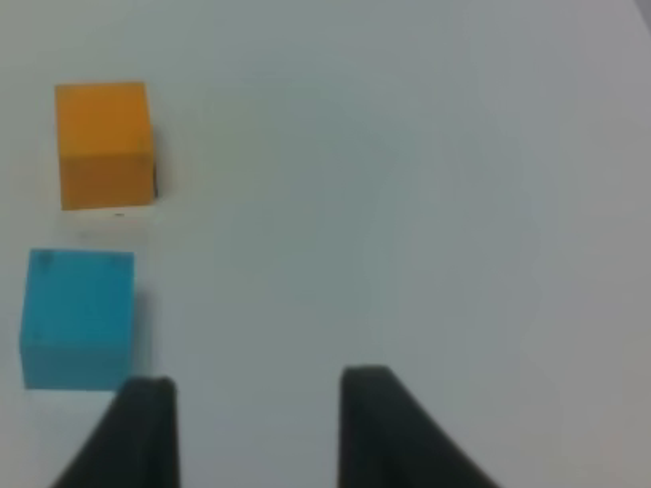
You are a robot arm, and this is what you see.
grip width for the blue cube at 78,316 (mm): 40
